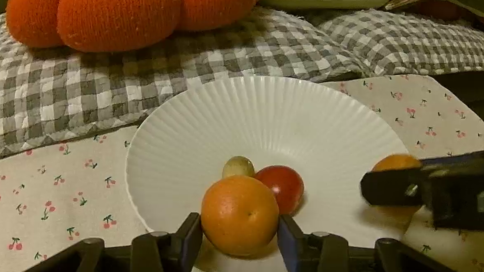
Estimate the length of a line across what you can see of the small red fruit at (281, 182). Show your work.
Physical size ≈ 3.5 cm
Edge pixels: (270, 166), (298, 207)
Size in pixels = √((298 − 270)² + (207 − 166)²) = 50 px
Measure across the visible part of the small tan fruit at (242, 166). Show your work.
Physical size ≈ 2.3 cm
Edge pixels: (223, 167), (253, 166)
Size in pixels = √((253 − 223)² + (167 − 166)²) = 30 px
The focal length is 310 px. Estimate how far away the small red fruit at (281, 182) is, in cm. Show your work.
Depth = focal length × physical size / size in pixels = 310 × 3.5 / 50 = 21.7 cm
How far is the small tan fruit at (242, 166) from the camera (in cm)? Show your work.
Depth = focal length × physical size / size in pixels = 310 × 2.3 / 30 = 23.8 cm
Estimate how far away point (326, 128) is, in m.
0.270
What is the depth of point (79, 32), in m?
0.246
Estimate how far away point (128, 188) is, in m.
0.186
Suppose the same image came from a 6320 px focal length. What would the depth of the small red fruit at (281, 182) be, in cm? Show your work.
Depth = focal length × physical size / size in pixels = 6320 × 3.5 / 50 = 442.4 cm
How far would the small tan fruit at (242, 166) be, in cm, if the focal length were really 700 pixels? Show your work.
Depth = focal length × physical size / size in pixels = 700 × 2.3 / 30 = 53.7 cm
